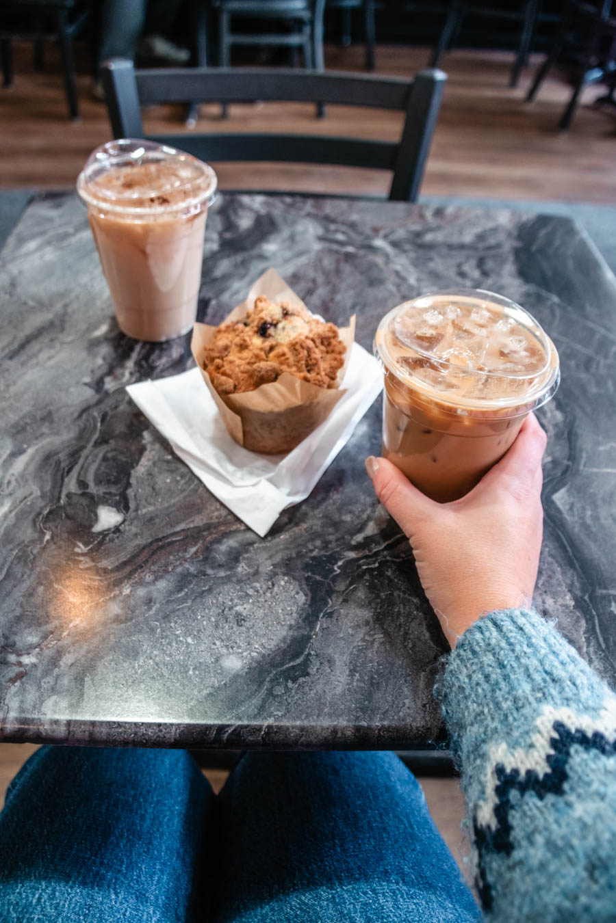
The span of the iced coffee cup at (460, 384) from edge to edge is 10.1cm.
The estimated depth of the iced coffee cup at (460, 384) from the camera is 46.7cm.
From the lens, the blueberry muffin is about 53.8cm away.
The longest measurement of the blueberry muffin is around 9.0cm.
